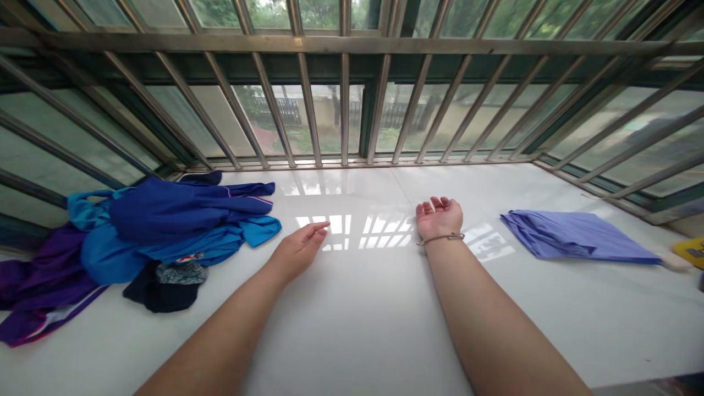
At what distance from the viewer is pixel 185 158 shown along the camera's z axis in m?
0.645

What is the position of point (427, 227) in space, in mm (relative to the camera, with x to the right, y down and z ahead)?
(177, 102, 375)

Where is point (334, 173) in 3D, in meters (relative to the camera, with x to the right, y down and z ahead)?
(-0.052, -0.103, 0.708)

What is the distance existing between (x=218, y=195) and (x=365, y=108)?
0.542 metres

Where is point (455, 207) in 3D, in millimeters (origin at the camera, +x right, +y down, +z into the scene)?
(246, 44, 387)

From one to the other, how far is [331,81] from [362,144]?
0.272m

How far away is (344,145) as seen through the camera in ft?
1.978

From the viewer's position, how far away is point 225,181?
60.3 cm

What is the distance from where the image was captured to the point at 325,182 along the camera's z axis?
76.3 centimetres

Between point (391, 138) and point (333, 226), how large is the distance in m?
4.045

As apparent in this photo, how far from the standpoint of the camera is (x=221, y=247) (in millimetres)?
363

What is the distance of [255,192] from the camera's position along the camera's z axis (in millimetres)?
516

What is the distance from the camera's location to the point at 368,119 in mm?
577

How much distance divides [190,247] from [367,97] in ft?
2.212

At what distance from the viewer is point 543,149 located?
27.92 inches

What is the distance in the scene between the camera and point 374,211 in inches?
43.03
